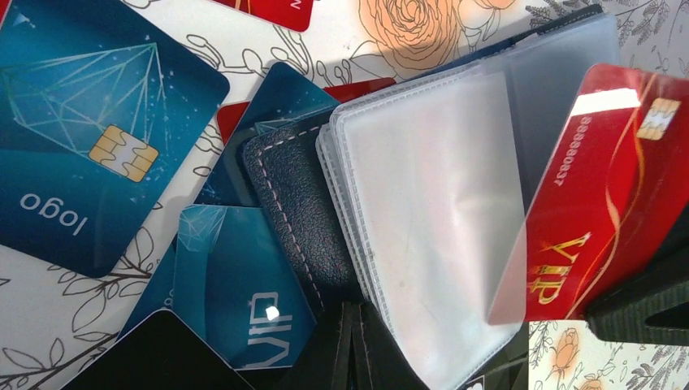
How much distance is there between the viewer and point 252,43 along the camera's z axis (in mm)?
86

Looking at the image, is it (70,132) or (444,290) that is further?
(444,290)

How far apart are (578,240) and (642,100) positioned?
0.044 m

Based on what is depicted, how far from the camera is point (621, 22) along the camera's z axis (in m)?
0.159

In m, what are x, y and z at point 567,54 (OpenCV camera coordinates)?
(0.072, -0.045, 0.112)

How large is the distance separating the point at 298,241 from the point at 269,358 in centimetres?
3.4

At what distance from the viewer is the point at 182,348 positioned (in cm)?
8.3

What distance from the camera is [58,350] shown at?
0.074 m

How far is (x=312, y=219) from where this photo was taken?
3.30 inches

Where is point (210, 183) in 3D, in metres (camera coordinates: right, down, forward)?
(-0.032, -0.003, 0.084)

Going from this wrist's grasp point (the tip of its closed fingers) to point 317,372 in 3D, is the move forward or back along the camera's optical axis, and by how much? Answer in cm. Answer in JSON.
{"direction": "back", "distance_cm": 3.7}

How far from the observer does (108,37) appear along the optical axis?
73 mm

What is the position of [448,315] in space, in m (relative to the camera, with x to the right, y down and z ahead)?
(0.030, 0.035, 0.102)

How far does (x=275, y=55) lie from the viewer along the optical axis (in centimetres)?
8.9

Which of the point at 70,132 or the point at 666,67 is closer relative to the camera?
the point at 70,132

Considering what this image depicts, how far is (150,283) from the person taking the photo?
80mm

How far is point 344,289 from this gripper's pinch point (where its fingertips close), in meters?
0.011

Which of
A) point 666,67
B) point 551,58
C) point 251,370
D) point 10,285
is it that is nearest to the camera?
point 10,285

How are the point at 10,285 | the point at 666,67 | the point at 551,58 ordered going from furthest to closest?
the point at 666,67, the point at 551,58, the point at 10,285

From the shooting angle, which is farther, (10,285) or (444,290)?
(444,290)

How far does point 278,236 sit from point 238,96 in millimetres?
36

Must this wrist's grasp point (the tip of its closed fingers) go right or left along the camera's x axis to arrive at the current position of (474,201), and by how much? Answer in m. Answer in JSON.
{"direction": "right", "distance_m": 0.036}

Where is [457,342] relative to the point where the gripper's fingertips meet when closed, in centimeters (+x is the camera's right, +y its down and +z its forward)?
(3.2, 1.0, 1.0)

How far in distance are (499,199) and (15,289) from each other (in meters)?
0.121

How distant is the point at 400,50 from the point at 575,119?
0.052 m

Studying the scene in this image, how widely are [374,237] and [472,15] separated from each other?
8.6 cm

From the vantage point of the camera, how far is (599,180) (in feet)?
0.331
